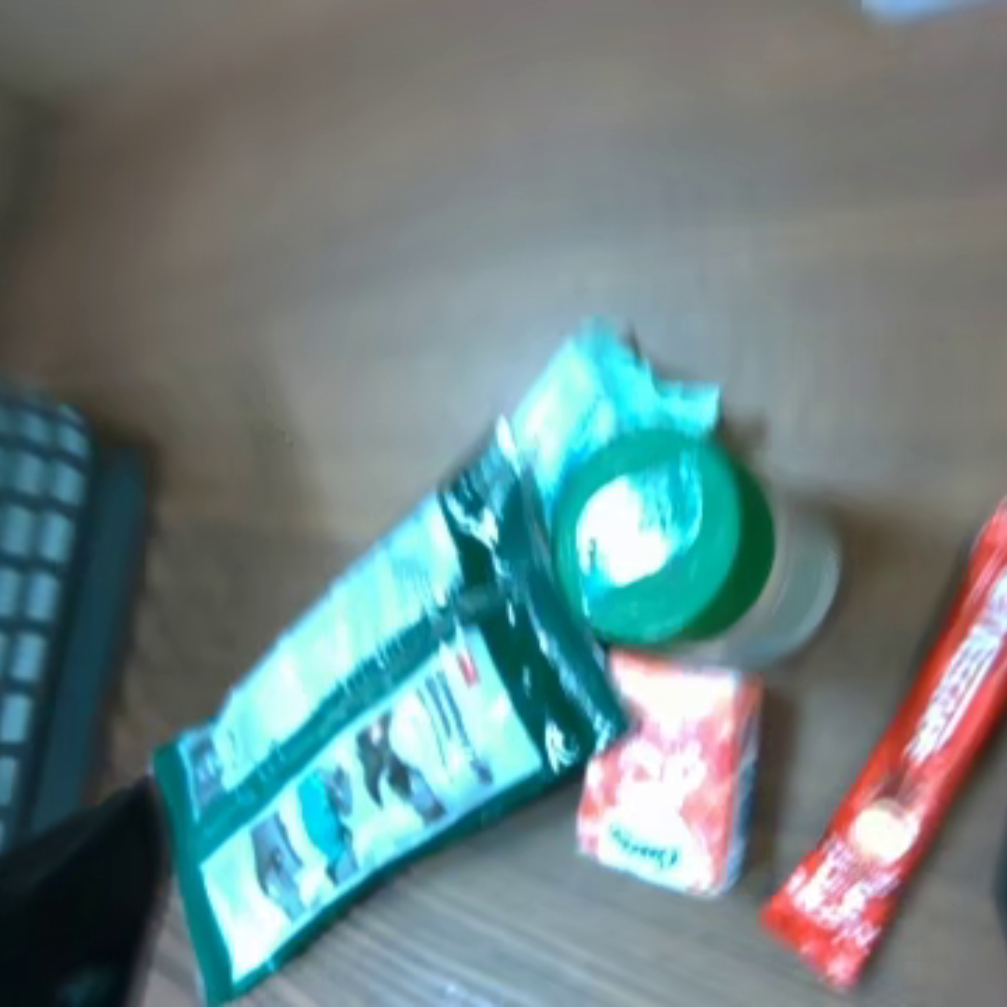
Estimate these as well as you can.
Question: Give me a length estimate for the small green-lidded jar.
A: 189 millimeters
B: 96 millimeters
C: 48 millimeters
D: 24 millimeters
Answer: B

Question: Measure the width of the small green-lidded jar from the image.
A: 120 millimeters
B: 62 millimeters
C: 461 millimeters
D: 236 millimeters
Answer: B

